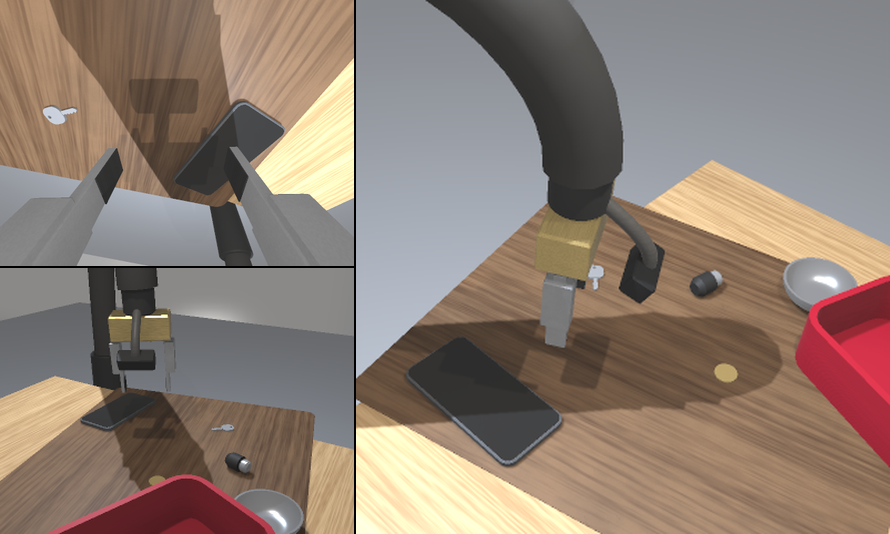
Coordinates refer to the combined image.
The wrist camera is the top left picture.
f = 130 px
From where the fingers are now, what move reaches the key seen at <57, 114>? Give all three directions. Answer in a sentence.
Your fingertips get to the key seen at <57, 114> if you move the hand 5.5 in to the left, 0.2 in up and 3.1 in forward.

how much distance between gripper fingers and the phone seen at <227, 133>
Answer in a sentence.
The gap from the gripper tips to the phone seen at <227, 133> is around 3.8 in.

